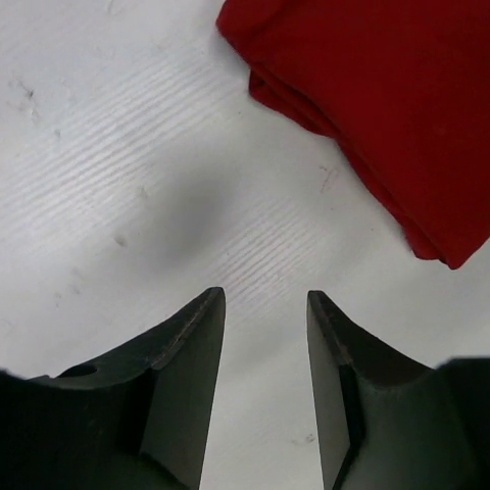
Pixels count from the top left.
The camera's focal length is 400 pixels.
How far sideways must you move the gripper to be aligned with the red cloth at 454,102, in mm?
Right by 107 mm
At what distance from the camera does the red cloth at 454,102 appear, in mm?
230 mm
